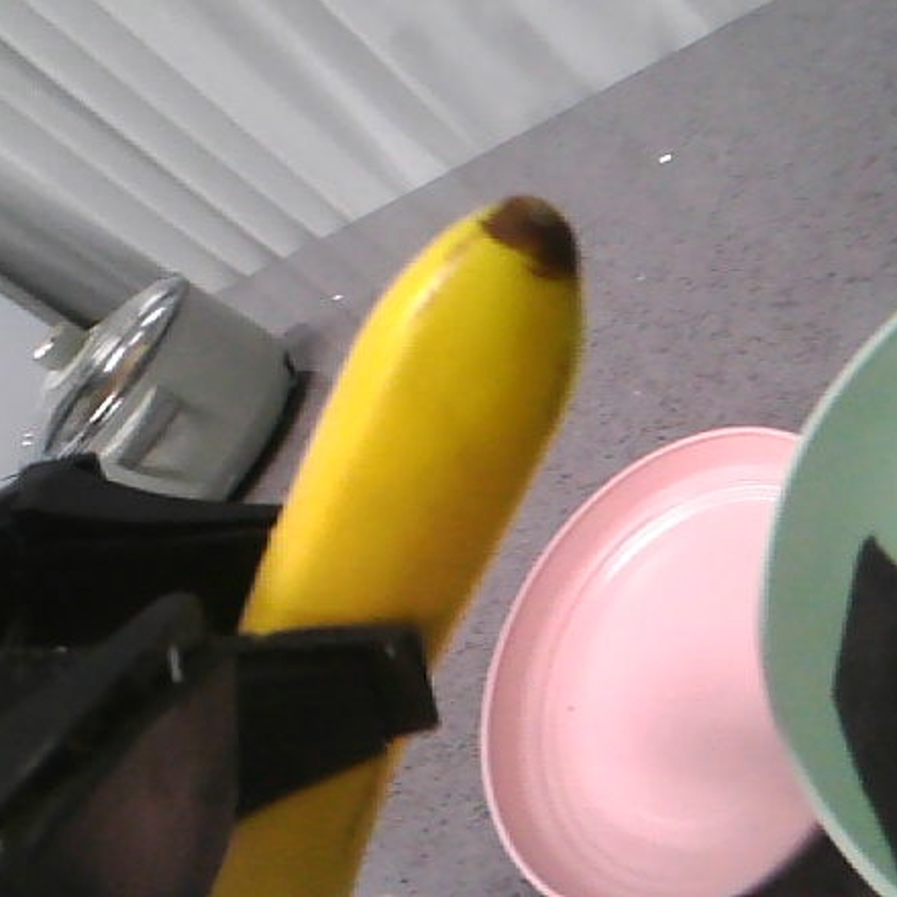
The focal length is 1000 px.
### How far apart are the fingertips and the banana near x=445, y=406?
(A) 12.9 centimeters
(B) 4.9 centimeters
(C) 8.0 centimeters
B

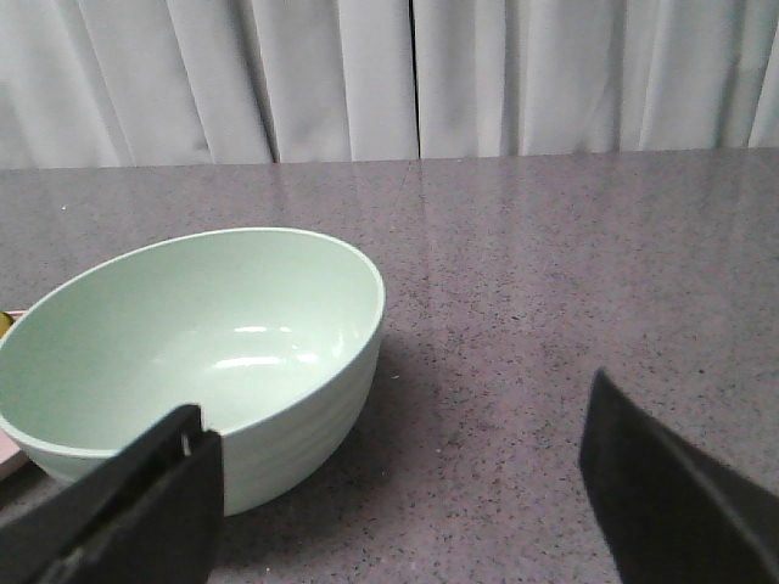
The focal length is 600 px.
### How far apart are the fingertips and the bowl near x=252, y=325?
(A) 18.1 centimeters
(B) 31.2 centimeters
B

